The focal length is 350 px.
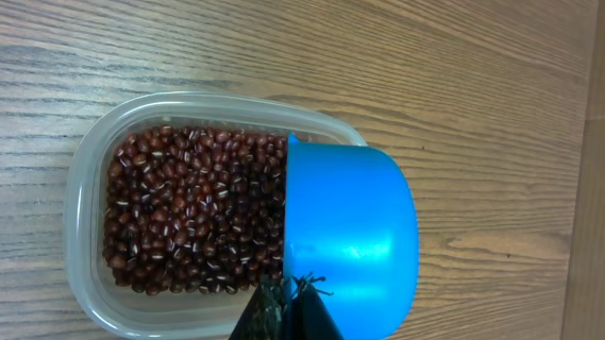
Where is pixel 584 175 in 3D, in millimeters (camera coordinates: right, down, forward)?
(383, 8, 474)

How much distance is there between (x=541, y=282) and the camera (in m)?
0.45

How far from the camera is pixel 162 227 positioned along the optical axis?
17.8 centimetres

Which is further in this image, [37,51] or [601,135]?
[601,135]

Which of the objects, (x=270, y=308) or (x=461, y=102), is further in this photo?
(x=461, y=102)

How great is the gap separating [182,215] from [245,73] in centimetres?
11.3

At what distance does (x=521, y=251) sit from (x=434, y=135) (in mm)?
211

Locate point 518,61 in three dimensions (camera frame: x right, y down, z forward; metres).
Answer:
(0.244, -0.123, 0.394)

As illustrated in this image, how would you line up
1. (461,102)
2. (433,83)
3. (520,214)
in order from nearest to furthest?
(433,83), (461,102), (520,214)

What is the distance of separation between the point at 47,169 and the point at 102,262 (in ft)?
0.23

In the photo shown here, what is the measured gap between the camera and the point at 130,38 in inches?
8.18

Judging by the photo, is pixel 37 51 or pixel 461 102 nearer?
pixel 37 51

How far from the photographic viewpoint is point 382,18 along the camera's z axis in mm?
299

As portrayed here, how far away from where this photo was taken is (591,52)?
1.542 ft

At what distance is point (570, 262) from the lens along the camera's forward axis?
0.48 meters

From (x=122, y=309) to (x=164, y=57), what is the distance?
0.492 ft

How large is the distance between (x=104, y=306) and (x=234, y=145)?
4.03 inches

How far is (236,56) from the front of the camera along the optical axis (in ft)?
0.79

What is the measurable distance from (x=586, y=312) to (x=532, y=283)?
0.10 metres

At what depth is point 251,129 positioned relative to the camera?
0.649 ft

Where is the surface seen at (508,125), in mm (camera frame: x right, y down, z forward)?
(233, -50, 393)

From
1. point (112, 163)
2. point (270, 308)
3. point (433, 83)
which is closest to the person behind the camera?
point (270, 308)

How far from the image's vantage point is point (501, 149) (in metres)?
0.39
